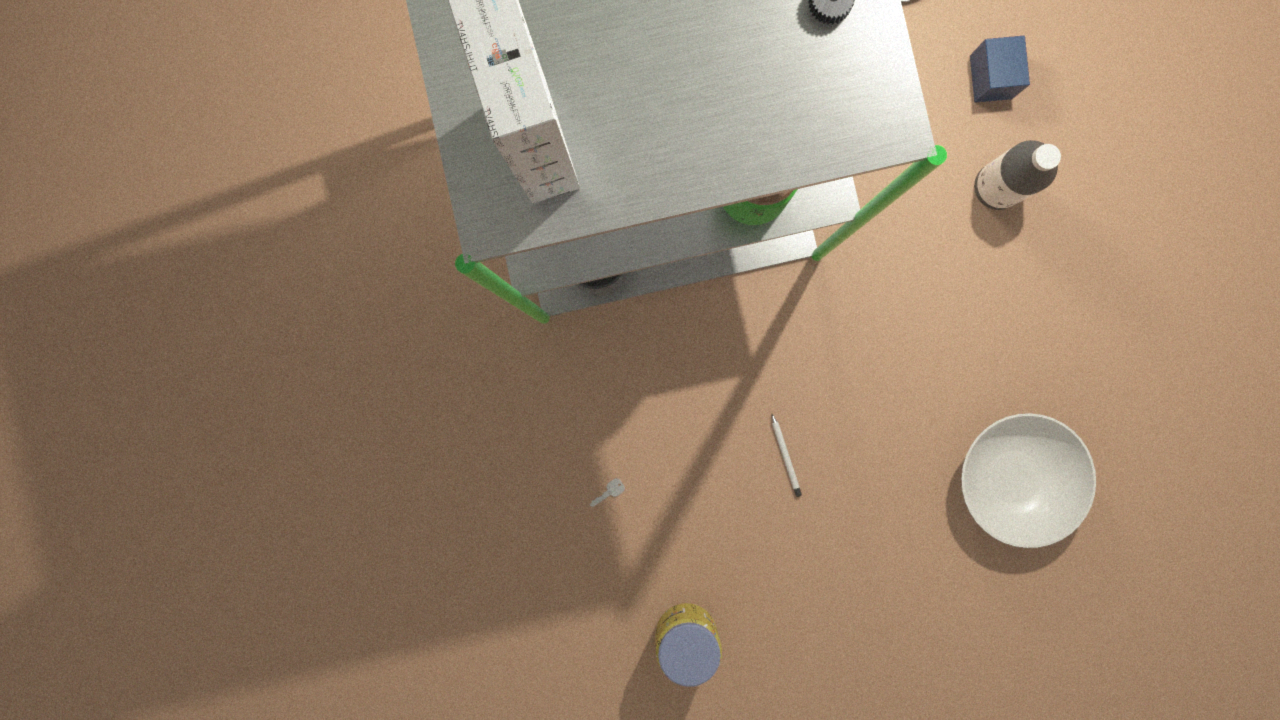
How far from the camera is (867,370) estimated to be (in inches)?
56.92

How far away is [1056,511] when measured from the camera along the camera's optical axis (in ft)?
4.637

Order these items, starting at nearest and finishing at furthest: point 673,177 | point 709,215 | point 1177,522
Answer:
point 673,177 → point 709,215 → point 1177,522

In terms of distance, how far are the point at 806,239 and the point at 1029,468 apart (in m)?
0.435

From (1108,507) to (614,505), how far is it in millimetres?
674

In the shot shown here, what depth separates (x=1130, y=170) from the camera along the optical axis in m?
1.450

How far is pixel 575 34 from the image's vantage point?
2.774 feet

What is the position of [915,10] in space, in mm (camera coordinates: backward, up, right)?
(-1460, 485, 382)

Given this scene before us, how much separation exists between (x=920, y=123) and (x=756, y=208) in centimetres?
22.9

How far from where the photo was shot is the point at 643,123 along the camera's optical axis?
843 millimetres

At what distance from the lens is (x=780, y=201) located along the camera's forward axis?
1.035 meters

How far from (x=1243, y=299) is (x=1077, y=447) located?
0.322 m

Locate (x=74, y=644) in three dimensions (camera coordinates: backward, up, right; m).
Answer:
(-1.447, -0.391, -0.777)

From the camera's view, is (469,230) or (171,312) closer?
(469,230)

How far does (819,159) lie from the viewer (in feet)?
2.756

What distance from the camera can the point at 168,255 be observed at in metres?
1.462
